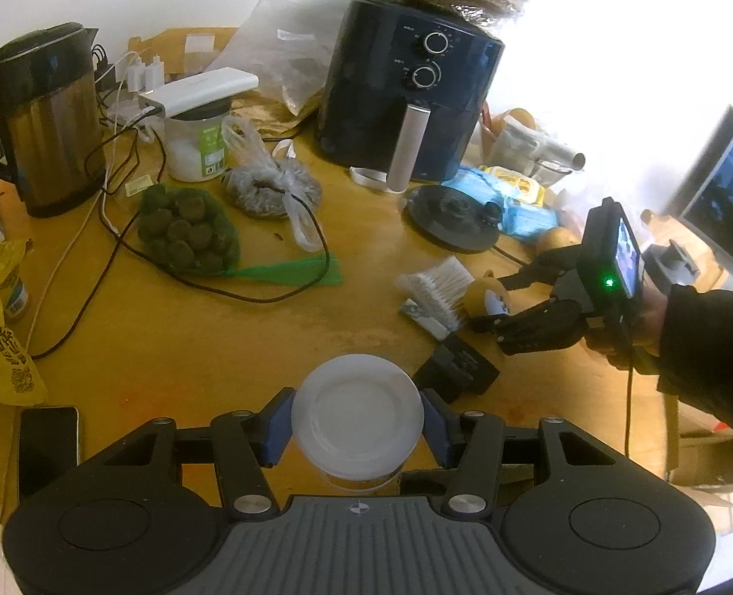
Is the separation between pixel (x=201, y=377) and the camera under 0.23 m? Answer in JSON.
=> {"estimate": false}
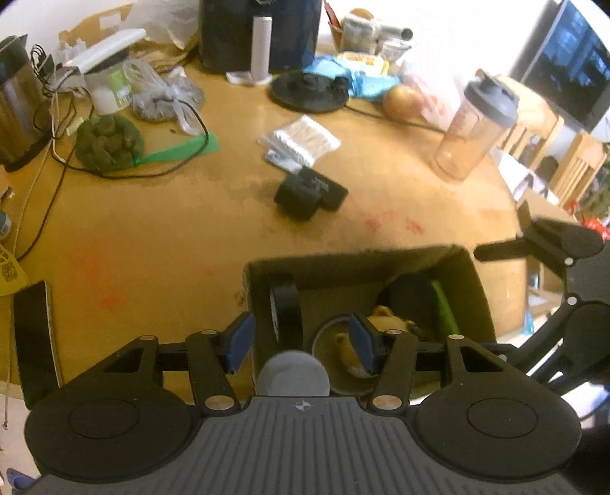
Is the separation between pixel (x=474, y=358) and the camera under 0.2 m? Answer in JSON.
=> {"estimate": true}
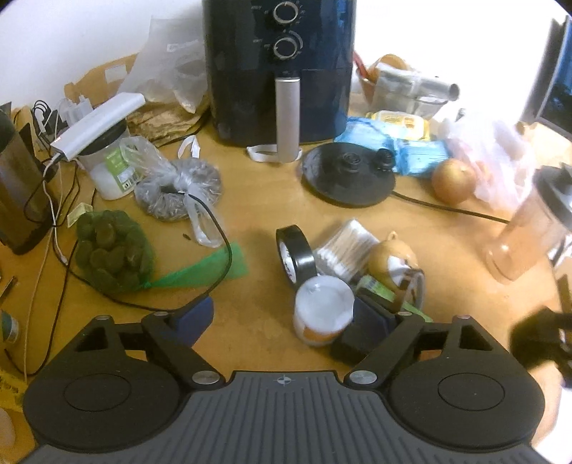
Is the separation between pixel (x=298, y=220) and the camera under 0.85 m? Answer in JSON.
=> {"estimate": true}
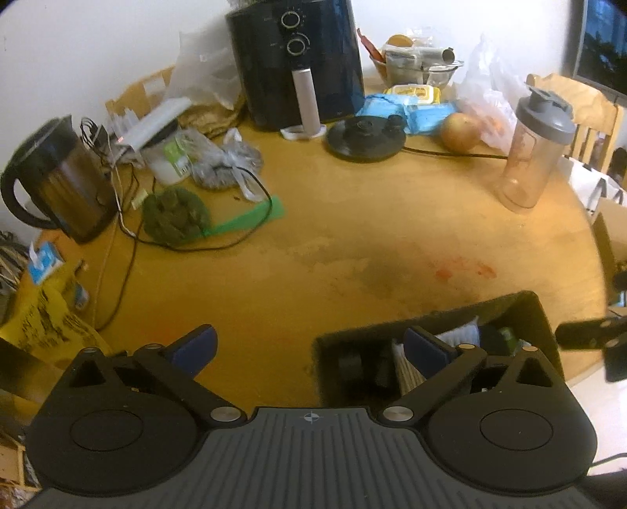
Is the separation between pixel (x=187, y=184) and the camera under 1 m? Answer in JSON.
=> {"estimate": true}
